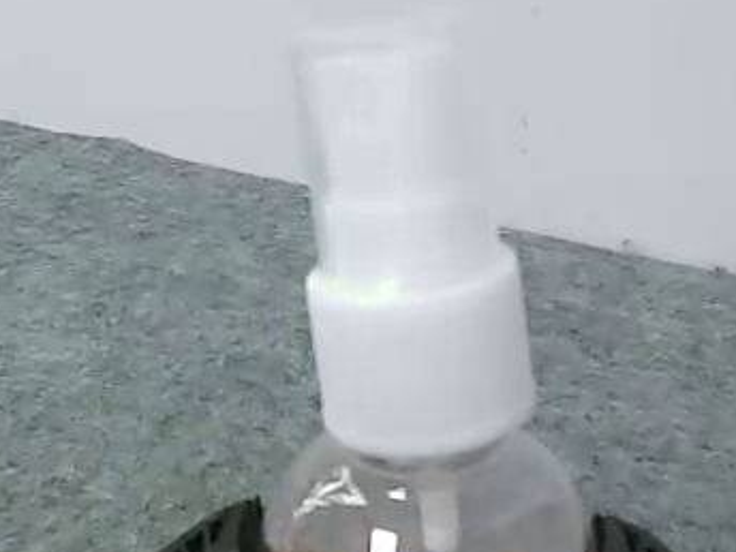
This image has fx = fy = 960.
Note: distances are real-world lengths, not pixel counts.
**Question:** If I drew a straight line from the spot at [268, 86] to the spot at [93, 95], how long would it be? No need to be exact.
**Answer:** distance from the spot at [268, 86] to the spot at [93, 95] is roughly 100 mm

**Question:** Are the camera and the spot at [82, 39] less than 310 mm apart?
**Answer:** no

**Question:** distance from the spot at [82, 39] to the spot at [230, 22]? No need to be exact.
**Answer:** The direct distance between the spot at [82, 39] and the spot at [230, 22] works out to 85 mm.

**Question:** How far off is the spot at [93, 95] from whoever took this picture? No need to be exact.
**Answer:** The estimated depth of the spot at [93, 95] from the camera is 506 mm.

